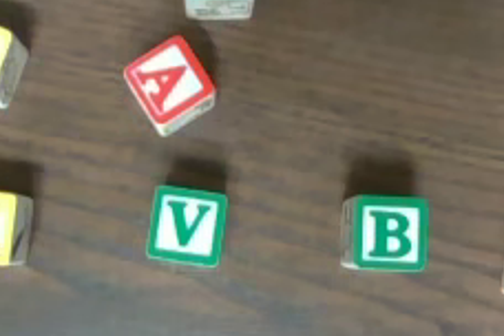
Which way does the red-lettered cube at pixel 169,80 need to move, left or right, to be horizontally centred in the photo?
Right.
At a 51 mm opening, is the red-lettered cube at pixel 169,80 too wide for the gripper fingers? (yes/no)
No.
